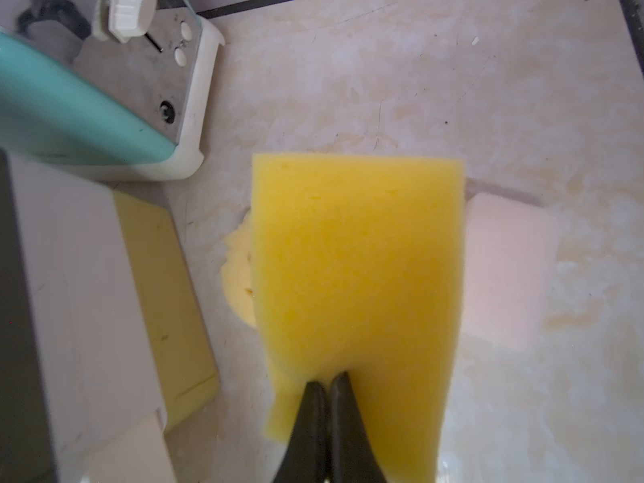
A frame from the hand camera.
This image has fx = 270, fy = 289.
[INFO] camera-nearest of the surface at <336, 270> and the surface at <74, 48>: The surface at <336, 270>.
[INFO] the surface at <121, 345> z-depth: 20 cm.
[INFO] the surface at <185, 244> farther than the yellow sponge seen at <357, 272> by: 21 cm.
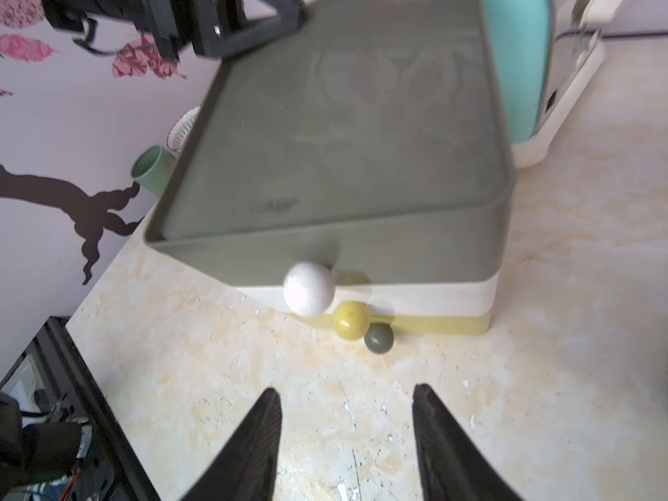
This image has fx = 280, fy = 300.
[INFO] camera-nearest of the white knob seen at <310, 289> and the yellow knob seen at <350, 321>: The white knob.
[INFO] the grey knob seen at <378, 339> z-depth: 26 cm.
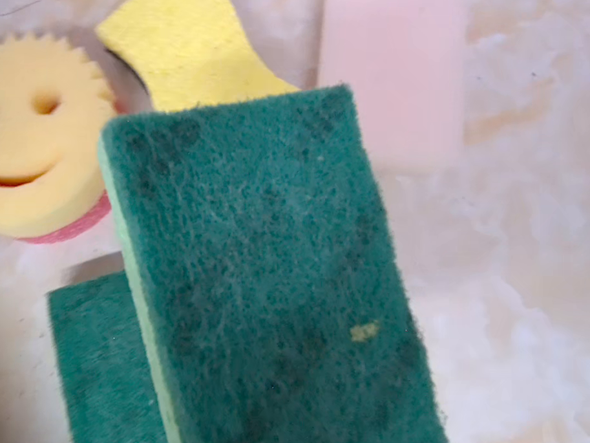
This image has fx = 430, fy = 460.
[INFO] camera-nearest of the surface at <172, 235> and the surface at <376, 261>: The surface at <172, 235>.
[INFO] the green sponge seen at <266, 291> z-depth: 10 cm.
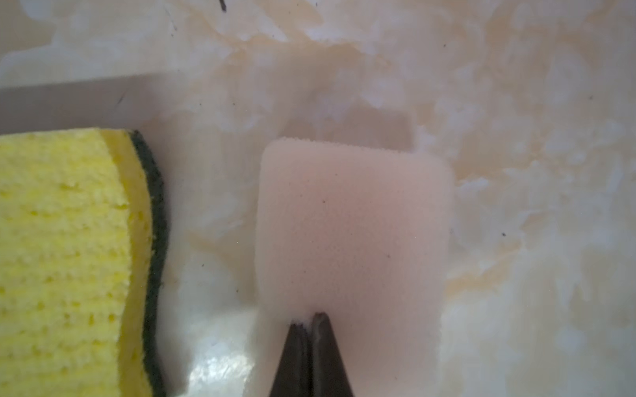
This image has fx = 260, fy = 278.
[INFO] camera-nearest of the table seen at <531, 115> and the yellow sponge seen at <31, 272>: The yellow sponge.
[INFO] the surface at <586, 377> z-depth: 15 cm.
